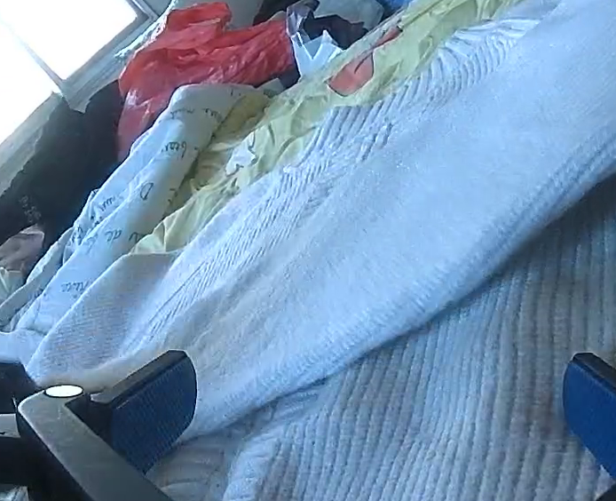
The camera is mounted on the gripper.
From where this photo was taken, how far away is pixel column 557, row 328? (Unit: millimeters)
Approximately 153mm
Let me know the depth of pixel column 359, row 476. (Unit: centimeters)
Approximately 16.5cm
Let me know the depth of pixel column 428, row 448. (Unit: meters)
Approximately 0.155m
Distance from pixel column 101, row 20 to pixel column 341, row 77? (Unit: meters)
Approximately 2.250m
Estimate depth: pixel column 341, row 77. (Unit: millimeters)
Approximately 594mm
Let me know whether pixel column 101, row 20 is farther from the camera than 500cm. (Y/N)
N
